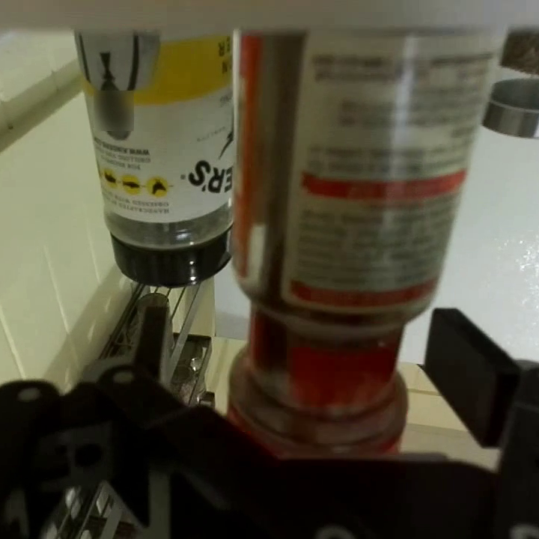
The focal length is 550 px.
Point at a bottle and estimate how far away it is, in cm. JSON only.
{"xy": [362, 173], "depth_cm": 8.3}
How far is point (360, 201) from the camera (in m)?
0.085
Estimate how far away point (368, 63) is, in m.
0.073
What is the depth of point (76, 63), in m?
0.510
